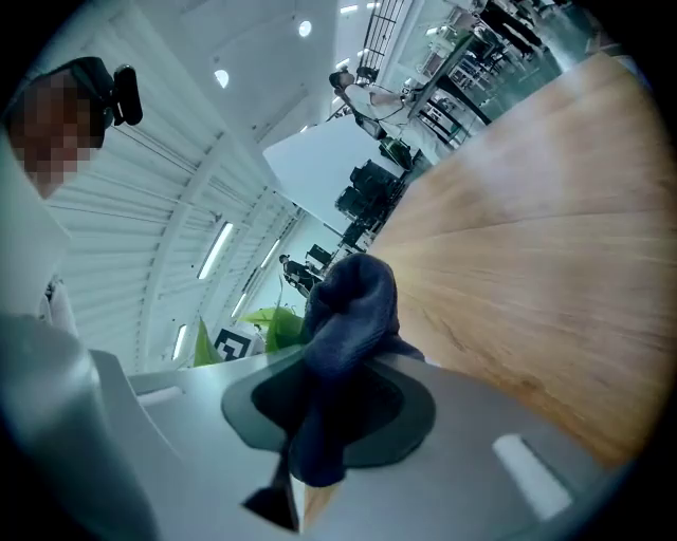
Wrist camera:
The camera sees pixel <291, 144> at a depth of 3.49 m.
The nearer to the camera, of pixel <425, 285> and pixel <400, 190>, is pixel <425, 285>.
In this image, pixel <409, 265> is behind pixel <351, 282> by roughly 0.28 m.
As the crow flies, pixel <425, 285> to pixel <351, 282> is 0.25 m.
The depth of pixel <280, 161> is 3.37 m.
In this image, the depth of pixel <344, 134> is roughly 3.65 m.
